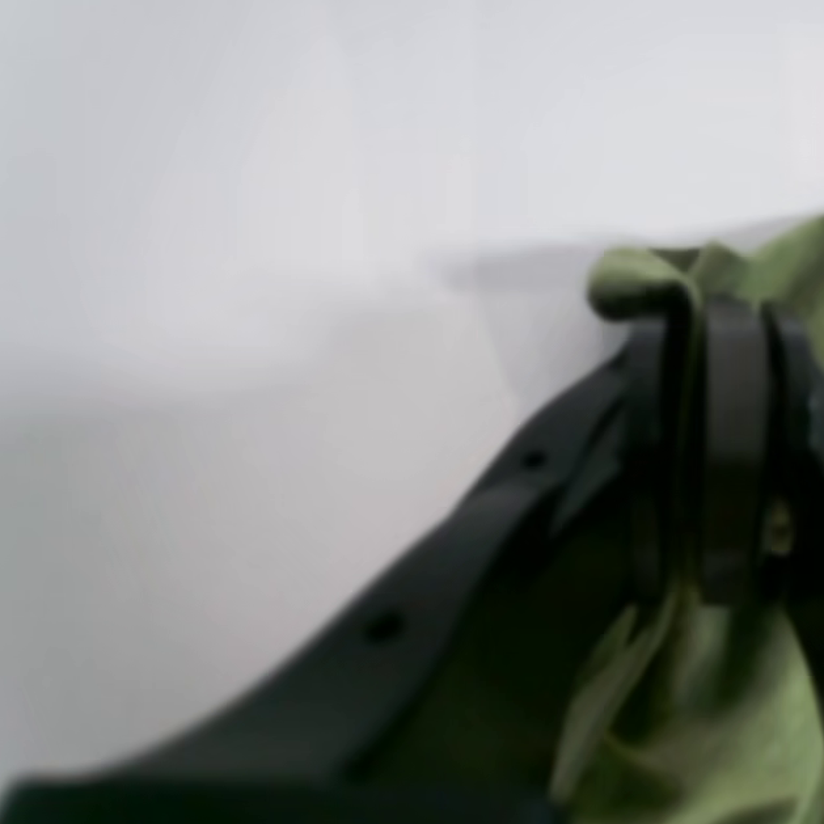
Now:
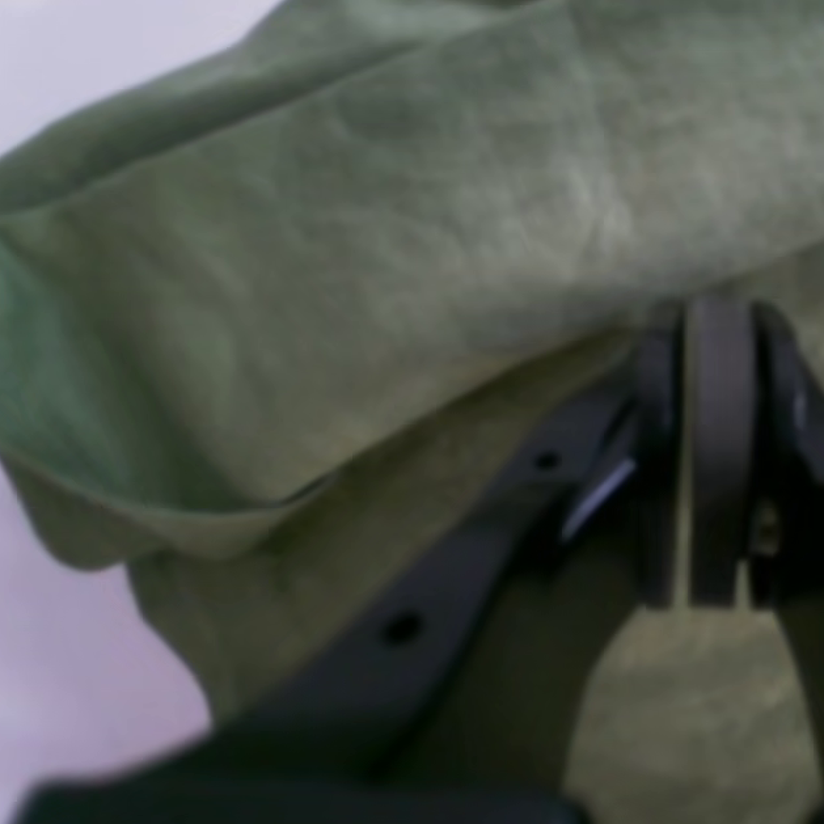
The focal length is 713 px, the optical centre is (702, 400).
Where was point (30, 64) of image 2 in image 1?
[489, 391]
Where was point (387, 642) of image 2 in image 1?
on the gripper
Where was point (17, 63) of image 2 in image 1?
[471, 382]
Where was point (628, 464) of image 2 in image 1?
on the gripper
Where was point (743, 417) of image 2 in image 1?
moved
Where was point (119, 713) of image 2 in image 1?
out of view
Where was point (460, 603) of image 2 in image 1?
on the gripper
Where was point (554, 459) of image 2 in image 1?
on the gripper
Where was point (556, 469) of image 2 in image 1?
on the gripper
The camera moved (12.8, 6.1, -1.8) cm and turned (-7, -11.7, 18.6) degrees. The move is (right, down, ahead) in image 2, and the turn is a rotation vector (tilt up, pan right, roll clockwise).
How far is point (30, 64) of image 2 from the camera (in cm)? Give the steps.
Same point in image 1: (489, 391)
Lens distortion: too large to triangulate
Depth by eye ≈ 14.6 cm
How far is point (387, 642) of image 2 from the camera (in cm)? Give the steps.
Same point in image 1: it moves with the camera, so can't triangulate
Depth by eye ≈ 6.1 cm
